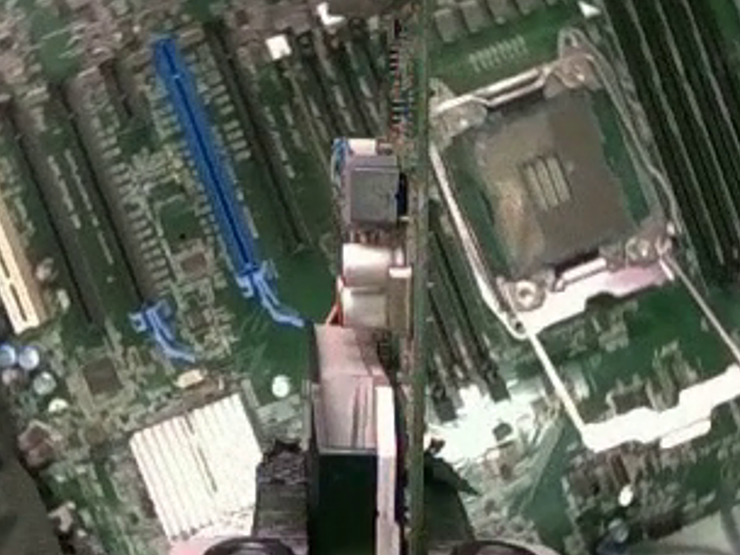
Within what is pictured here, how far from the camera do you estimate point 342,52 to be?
1.147 feet

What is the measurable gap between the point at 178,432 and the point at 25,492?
5.8 cm

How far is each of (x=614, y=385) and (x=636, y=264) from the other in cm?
4.8

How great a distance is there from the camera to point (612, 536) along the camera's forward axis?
0.382m

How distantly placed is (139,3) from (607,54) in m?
0.177

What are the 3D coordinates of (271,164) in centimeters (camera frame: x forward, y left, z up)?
(35.2, 3.7, 4.2)

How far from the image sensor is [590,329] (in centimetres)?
37.3

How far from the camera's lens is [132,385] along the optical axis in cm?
36.0

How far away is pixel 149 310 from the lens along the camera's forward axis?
345 millimetres

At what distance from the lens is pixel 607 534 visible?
38.2cm

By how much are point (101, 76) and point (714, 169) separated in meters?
0.232

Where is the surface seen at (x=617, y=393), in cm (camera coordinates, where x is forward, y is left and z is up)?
(37.7, -9.4, -4.3)

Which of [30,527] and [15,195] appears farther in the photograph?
[15,195]

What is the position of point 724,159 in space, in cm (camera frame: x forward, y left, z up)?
(36.7, -13.3, 4.5)

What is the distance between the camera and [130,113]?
0.342 meters

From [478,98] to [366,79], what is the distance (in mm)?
43

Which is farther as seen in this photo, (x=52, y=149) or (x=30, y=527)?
(x=52, y=149)

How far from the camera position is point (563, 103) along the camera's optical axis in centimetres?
36.0

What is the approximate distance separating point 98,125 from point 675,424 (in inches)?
8.92

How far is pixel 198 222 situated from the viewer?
35.5 centimetres

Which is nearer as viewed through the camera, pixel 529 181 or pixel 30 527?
pixel 30 527
